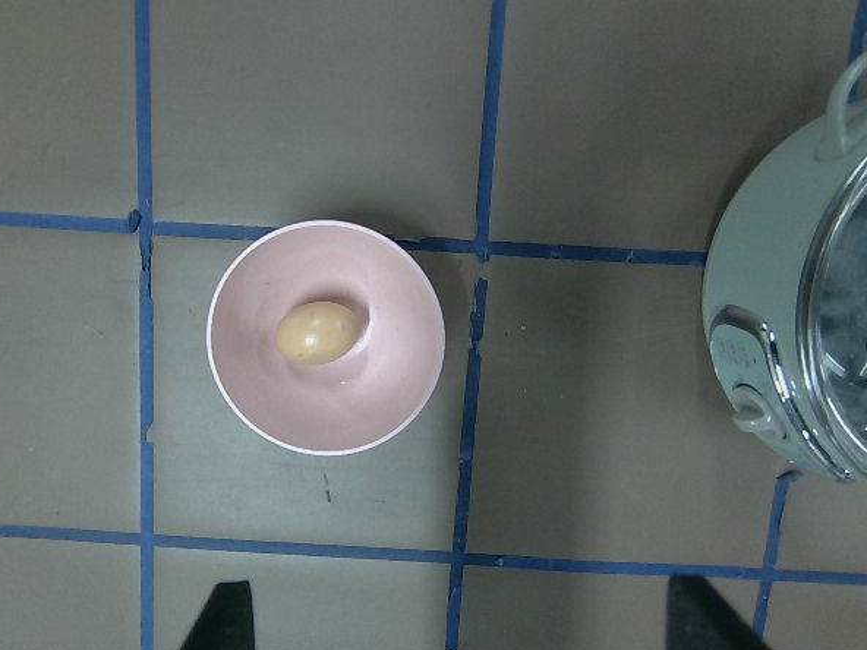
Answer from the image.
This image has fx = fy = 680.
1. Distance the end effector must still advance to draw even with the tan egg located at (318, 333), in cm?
30.0 centimeters.
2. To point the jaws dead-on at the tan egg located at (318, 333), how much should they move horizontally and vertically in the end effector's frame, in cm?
Left 7.1 centimeters and up 3.8 centimeters.
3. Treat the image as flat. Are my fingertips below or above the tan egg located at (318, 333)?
Below.
